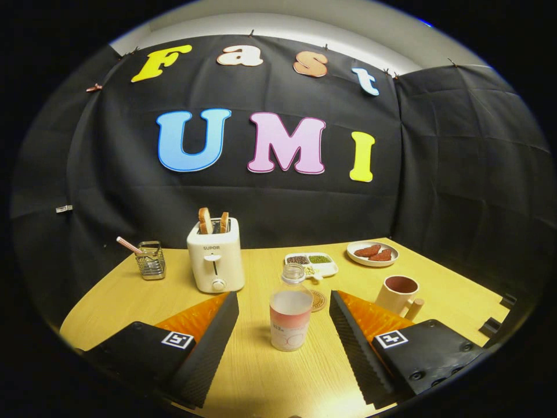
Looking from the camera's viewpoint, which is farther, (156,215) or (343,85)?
(343,85)

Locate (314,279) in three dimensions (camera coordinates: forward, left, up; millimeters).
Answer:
(494, -99, -227)

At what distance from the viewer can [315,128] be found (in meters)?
0.803

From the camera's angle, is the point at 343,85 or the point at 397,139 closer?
the point at 343,85

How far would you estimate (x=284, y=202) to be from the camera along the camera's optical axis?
31.95 inches

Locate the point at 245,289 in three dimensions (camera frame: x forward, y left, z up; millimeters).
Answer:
(438, 87, -232)

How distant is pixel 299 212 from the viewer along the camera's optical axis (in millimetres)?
839

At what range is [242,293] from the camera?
41.7cm

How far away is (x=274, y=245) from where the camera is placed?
83.1 centimetres

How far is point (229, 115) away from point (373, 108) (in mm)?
843

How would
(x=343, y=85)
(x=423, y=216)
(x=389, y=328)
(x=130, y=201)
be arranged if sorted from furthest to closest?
(x=423, y=216), (x=343, y=85), (x=130, y=201), (x=389, y=328)

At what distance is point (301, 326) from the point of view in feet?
0.684

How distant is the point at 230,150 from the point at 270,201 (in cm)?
29.1

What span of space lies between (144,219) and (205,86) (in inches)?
27.63

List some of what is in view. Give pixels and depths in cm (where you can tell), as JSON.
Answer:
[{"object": "wooden table", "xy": [260, 372]}, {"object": "toaster", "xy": [215, 261], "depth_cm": 37.9}, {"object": "snack tray", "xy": [311, 265], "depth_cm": 54.9}]

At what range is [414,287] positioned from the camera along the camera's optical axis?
0.925 ft

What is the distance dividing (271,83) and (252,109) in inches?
7.99

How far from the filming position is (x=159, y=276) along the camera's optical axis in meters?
0.420
